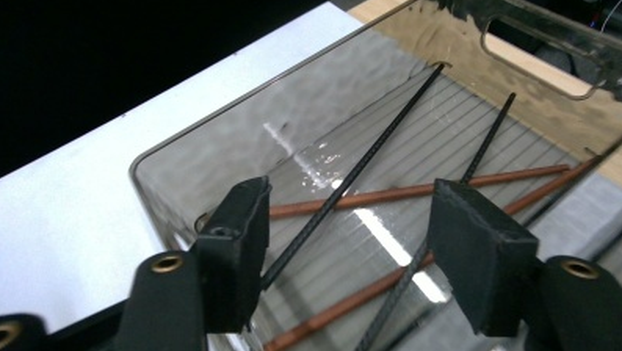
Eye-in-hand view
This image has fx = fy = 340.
How distant is point (278, 243) from point (141, 282), in m? Round it.
Answer: 0.17m
Range to point (204, 215), in m? Round it.
Answer: 0.25m
I need to know if point (101, 11) is closer than 0.3m to the camera. Write 1 for yes and 0 for no.
Answer: 0
How far is point (613, 184) from me, looking through this camera, in m? Round it.
Answer: 0.22m
Tell me the distance between the camera and point (567, 126). (in m) Round it.
Answer: 0.23m
Checking: how far is point (180, 207) from my camera right now, in m? Round it.
Answer: 0.23m
Check whether point (278, 243) lies at a greater depth than point (141, 282). Write 1 for yes and 0 for no.
Answer: 1
Could you work out the distance between point (567, 126) and point (180, 207), in m? Round it.
Answer: 0.27m
